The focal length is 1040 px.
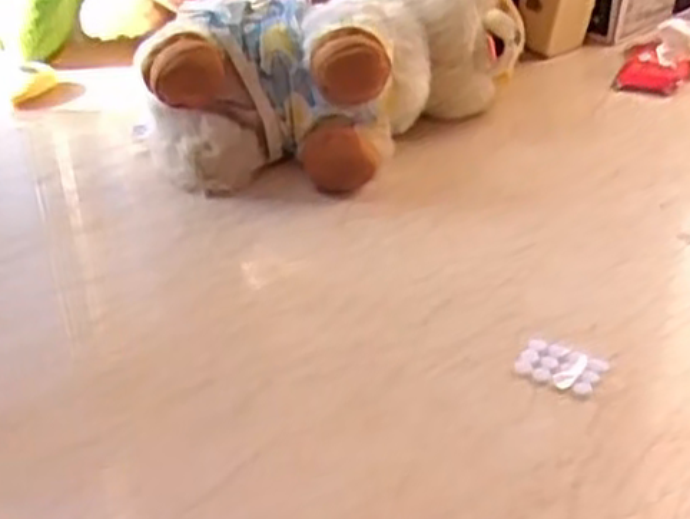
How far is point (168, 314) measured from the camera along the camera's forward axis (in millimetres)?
640

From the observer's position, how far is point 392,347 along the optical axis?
60.6 cm

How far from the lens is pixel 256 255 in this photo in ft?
2.25

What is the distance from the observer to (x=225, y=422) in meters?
0.55

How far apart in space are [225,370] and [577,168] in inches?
12.96

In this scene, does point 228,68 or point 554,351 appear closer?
point 554,351

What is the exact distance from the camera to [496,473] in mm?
518

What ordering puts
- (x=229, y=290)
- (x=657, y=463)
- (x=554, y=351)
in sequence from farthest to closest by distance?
(x=229, y=290)
(x=554, y=351)
(x=657, y=463)

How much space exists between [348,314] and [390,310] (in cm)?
2.6

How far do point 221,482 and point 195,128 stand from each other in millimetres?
308

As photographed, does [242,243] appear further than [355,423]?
Yes

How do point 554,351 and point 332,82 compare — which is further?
point 332,82

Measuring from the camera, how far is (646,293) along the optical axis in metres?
0.64

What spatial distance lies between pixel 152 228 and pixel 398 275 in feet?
0.59

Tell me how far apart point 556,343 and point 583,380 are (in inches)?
1.35

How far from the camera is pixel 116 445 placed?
1.772 feet

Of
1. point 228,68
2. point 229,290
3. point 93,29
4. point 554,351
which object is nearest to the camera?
point 554,351

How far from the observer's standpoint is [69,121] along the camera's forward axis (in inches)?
33.75

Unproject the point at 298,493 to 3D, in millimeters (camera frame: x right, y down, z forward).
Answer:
(-23, 116, 510)

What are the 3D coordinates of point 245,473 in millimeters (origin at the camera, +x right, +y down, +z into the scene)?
(-51, 109, 523)

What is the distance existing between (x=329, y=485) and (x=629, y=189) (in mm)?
343

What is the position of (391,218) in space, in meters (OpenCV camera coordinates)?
(0.032, -0.028, 0.722)

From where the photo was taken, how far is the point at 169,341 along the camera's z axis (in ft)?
2.02
